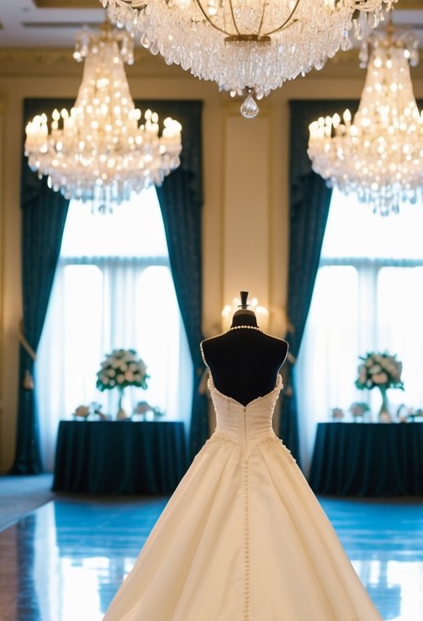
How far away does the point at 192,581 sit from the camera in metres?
4.43

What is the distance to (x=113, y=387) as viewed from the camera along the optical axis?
11.9 m

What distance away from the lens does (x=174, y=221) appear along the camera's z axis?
42.1ft

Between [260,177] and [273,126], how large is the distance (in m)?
0.59

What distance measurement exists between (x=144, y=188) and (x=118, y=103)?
85cm

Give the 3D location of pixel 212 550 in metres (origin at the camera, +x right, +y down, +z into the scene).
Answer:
(0.00, 0.90, 4.46)

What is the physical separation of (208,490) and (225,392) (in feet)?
1.30

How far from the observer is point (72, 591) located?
6732 mm

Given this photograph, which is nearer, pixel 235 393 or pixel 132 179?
pixel 235 393

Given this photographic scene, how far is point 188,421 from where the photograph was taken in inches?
502

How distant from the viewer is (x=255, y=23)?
6.21 metres

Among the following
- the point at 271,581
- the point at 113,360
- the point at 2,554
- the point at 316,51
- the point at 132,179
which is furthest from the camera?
the point at 113,360

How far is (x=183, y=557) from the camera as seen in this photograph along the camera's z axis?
14.7ft

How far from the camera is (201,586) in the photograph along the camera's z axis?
4.41m

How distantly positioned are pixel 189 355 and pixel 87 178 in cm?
319

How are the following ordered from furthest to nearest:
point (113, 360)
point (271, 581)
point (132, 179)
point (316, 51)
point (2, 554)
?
1. point (113, 360)
2. point (132, 179)
3. point (2, 554)
4. point (316, 51)
5. point (271, 581)

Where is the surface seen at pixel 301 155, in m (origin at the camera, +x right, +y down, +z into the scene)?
(0.99, -1.70, 12.78)

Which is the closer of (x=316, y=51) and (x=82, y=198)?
(x=316, y=51)

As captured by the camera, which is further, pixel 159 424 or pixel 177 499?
pixel 159 424

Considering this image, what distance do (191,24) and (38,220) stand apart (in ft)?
22.4

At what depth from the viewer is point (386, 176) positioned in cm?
997

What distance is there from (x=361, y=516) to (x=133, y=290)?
163 inches

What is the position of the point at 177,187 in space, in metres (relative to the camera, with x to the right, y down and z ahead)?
(-0.37, -1.35, 12.87)
